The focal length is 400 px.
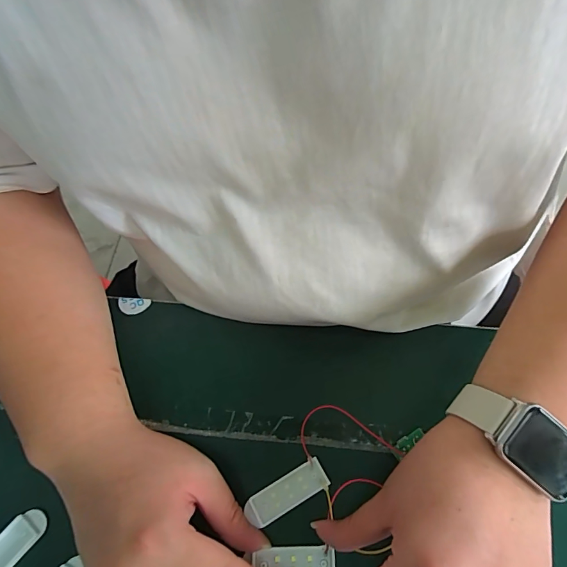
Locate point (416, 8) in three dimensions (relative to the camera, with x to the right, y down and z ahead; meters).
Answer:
(0.044, -0.089, 0.135)

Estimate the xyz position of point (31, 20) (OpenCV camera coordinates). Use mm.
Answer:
(-95, -99, 171)

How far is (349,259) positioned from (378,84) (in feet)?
0.351

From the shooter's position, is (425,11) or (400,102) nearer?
(425,11)

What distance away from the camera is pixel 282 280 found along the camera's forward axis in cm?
25.6

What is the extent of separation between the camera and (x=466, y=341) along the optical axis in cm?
29.5

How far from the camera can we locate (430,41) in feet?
0.460

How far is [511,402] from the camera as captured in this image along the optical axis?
18.3 cm

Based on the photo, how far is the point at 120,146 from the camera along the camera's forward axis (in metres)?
0.202

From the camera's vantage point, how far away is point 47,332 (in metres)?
0.266

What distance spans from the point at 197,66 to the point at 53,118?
0.073 metres

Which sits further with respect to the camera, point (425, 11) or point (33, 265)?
point (33, 265)

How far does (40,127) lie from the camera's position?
0.203m

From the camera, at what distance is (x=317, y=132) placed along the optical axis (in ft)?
0.603

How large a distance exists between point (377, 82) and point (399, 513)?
7.62 inches

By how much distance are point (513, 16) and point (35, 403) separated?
306 mm

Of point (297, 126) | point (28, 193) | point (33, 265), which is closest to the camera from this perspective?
point (297, 126)

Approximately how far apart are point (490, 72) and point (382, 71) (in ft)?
0.125

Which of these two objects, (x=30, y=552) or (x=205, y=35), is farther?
(x=30, y=552)

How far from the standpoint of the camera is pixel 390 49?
0.145m

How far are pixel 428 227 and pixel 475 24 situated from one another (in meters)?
0.096

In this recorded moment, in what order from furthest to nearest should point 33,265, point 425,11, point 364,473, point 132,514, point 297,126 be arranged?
1. point 33,265
2. point 364,473
3. point 132,514
4. point 297,126
5. point 425,11

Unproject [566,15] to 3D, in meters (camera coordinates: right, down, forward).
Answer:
(0.093, -0.087, 0.131)
